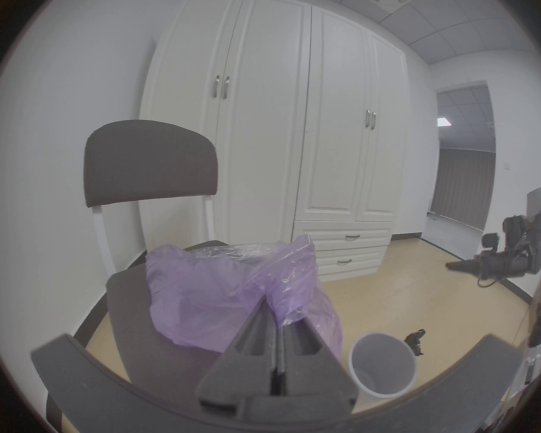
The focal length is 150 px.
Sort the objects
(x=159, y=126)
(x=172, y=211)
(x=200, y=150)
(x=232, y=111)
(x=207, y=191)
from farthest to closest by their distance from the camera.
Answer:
(x=172, y=211) > (x=232, y=111) > (x=207, y=191) > (x=200, y=150) > (x=159, y=126)

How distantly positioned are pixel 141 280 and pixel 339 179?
894 mm

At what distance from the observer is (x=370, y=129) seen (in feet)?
2.31

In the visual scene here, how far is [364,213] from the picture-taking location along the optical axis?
2.811 ft

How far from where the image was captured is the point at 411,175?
1.47 m

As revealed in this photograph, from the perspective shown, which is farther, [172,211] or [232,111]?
[172,211]

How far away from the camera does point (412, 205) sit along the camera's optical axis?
161.8cm

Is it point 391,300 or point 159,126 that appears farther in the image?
point 391,300

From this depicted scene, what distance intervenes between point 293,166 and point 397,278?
1203mm

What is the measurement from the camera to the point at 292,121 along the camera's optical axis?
642 mm

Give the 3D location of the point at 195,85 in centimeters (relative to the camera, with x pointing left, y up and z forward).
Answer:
(33.9, 58.6, 52.2)

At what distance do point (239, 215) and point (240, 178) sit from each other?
177 mm

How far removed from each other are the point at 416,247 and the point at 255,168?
7.334 ft

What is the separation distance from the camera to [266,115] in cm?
61.8

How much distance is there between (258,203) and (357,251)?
0.73 m

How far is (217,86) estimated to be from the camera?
0.54 metres

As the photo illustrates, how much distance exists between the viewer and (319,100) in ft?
2.05

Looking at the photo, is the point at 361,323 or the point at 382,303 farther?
the point at 382,303

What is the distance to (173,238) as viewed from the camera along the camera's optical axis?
27.99 inches

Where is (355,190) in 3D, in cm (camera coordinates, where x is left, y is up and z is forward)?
(-48.5, 14.9, 80.2)

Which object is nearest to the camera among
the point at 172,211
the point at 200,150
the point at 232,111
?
the point at 200,150

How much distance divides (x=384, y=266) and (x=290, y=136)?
1323 mm

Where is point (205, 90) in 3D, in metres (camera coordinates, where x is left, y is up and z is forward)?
(0.293, 0.558, 0.538)
